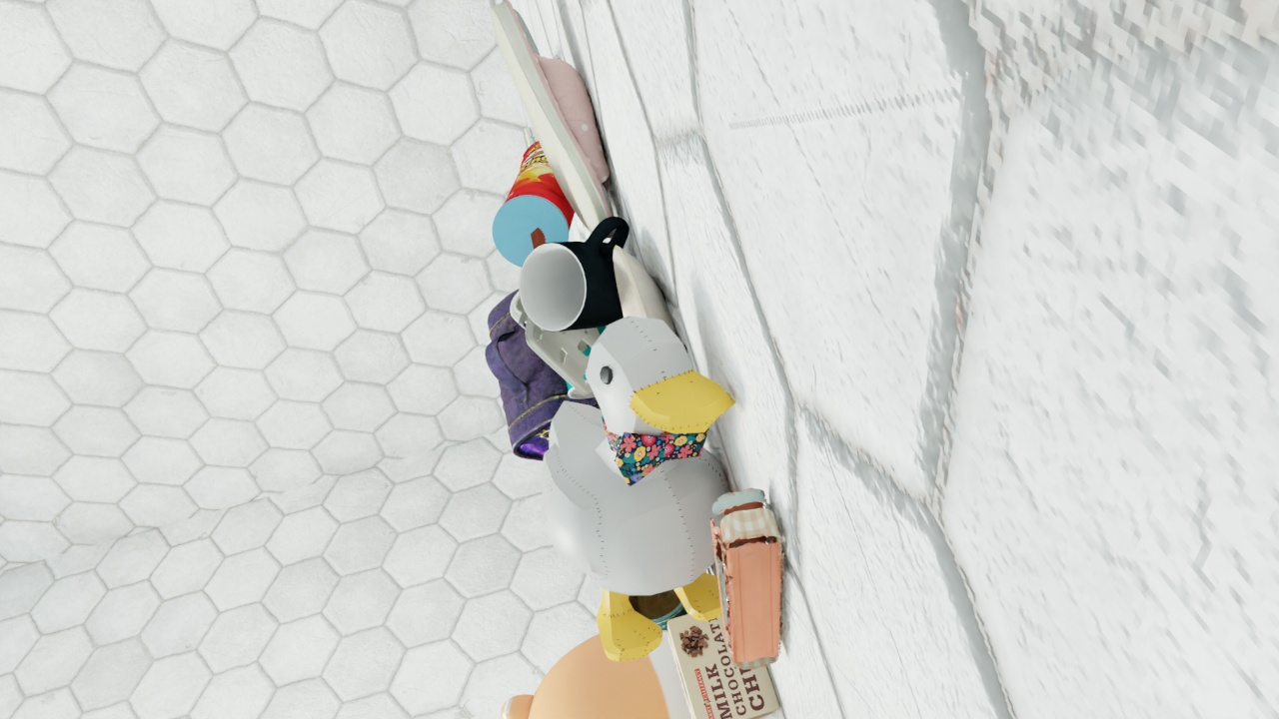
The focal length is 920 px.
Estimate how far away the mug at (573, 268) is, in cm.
89.6
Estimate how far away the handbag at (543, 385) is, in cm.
120.3
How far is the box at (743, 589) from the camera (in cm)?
59.7
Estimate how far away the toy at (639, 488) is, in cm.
69.1
